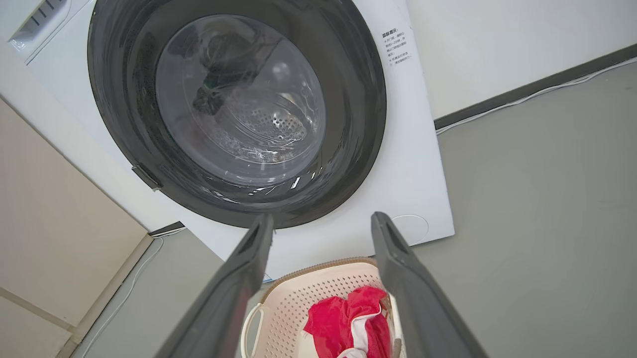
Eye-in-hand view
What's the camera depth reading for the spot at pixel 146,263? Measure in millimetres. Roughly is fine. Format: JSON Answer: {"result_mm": 1456}
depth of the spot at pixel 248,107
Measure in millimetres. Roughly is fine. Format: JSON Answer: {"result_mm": 502}
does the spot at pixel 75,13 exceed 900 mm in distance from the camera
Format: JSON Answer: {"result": false}
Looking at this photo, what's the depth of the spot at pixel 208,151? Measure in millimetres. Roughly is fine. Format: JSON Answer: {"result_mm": 548}
